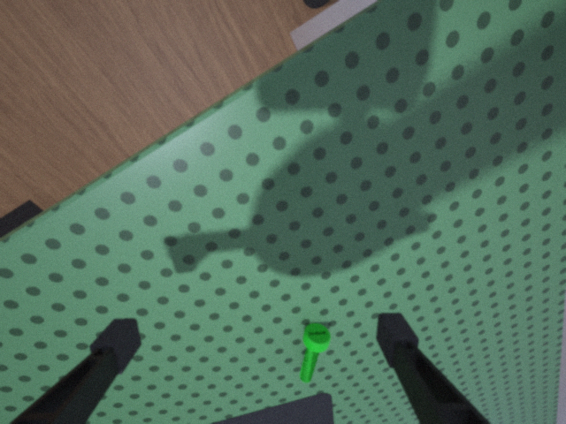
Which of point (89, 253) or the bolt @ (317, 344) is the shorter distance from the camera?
Point (89, 253)
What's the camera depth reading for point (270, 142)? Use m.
0.129 m
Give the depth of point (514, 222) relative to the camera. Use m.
0.184 m
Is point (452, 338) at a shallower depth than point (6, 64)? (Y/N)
Y
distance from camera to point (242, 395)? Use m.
0.222 m
